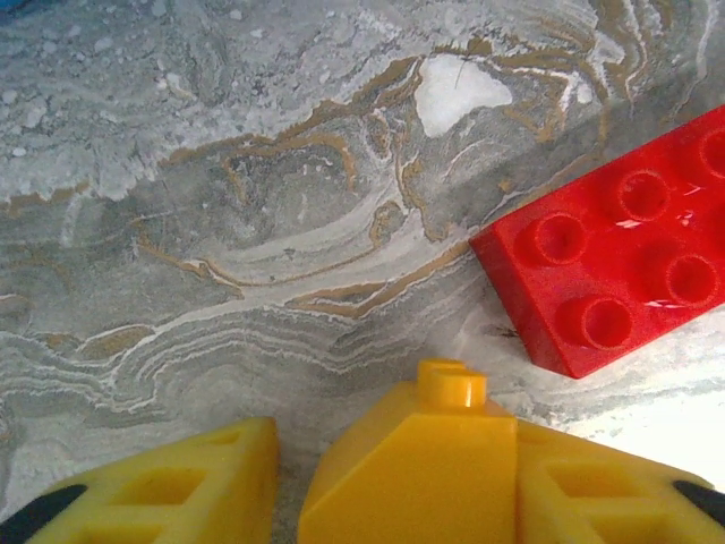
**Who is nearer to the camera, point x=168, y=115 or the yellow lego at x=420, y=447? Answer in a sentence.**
Depth-wise, of point x=168, y=115 and the yellow lego at x=420, y=447, the nearer is the yellow lego at x=420, y=447.

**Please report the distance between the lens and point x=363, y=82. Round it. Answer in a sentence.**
In this image, the depth of point x=363, y=82 is roughly 10 cm.

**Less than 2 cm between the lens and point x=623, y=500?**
no

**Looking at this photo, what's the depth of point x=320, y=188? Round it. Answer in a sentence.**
Point x=320, y=188 lies at roughly 10 cm from the camera.

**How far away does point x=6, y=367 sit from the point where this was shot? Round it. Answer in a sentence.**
Point x=6, y=367 has a depth from the camera of 10 cm.

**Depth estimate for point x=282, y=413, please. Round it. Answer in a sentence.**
Relative to the camera, point x=282, y=413 sits at a depth of 10 cm.

